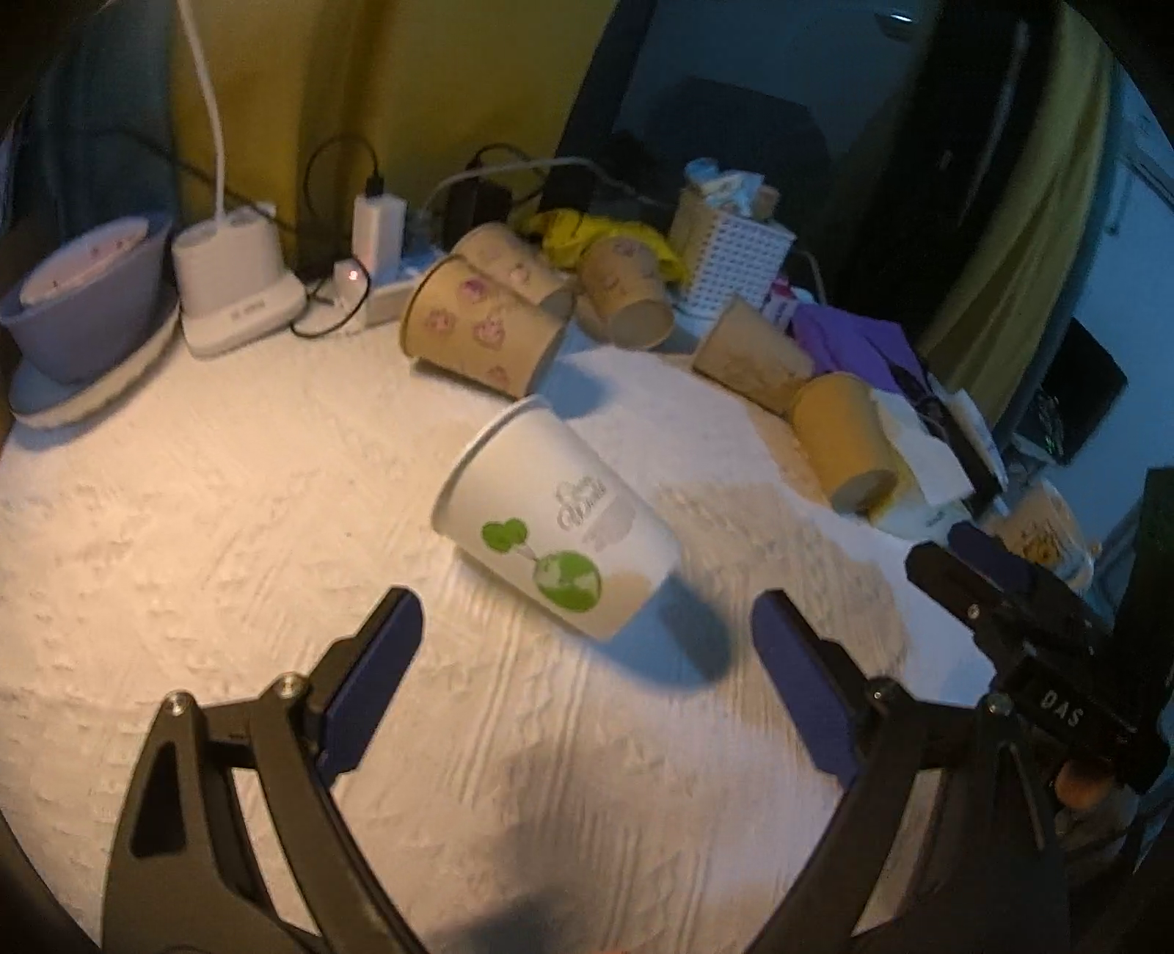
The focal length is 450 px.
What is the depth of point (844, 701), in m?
0.066
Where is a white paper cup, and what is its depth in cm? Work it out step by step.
Pixel: (527, 501)
Endpoints: (469, 445), (636, 612)
Size in pixels = sqrt((636 - 469)^2 + (612 - 445)^2) = 236 px
True size ≈ 8.2 cm
Depth = focal length * true size / size in pixels = 450 * 8.2 / 236 = 15.6 cm
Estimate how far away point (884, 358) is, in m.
0.428
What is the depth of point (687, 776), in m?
0.149
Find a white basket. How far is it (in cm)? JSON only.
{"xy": [731, 256], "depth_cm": 37.9}
